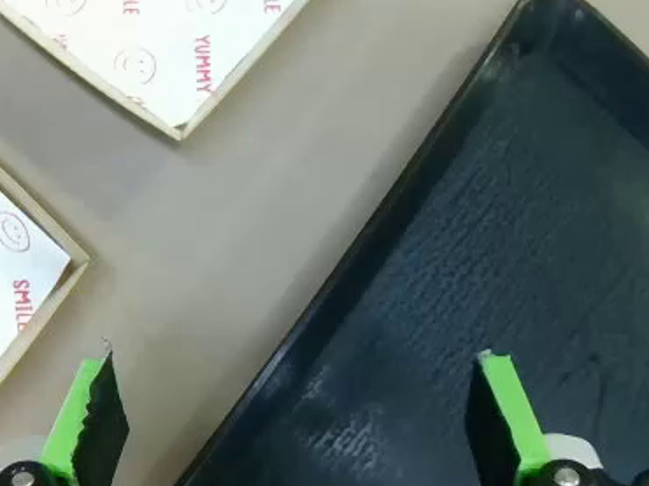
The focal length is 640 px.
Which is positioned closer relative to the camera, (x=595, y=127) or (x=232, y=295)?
(x=232, y=295)

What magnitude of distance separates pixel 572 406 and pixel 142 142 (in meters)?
0.222

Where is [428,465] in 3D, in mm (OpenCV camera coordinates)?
(44, 94, 254)

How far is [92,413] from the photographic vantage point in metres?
0.113

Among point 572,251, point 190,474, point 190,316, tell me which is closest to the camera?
point 190,474

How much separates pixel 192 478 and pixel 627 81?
0.264 metres

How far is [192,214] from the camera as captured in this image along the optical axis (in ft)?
0.823

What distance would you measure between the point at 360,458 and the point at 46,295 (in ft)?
0.466

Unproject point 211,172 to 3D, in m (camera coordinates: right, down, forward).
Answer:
(-0.046, -0.028, 0.254)

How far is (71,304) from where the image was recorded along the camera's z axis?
239mm

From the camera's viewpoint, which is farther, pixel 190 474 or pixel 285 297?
pixel 285 297

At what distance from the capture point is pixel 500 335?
0.873ft

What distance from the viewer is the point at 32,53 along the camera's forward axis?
0.244 meters

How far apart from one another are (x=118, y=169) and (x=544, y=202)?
0.186 meters

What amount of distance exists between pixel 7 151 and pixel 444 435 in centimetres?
21.7

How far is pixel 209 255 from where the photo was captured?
0.251 meters

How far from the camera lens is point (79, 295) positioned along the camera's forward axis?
0.786 ft

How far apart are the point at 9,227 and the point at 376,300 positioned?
0.151 meters

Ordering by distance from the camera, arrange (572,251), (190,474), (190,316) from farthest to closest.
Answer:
1. (572,251)
2. (190,316)
3. (190,474)

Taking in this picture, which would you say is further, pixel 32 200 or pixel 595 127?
pixel 595 127

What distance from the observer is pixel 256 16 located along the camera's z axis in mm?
264

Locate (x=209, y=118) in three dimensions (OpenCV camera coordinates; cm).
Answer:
(-4.7, -5.1, 25.6)

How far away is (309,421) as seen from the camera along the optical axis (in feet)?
0.808
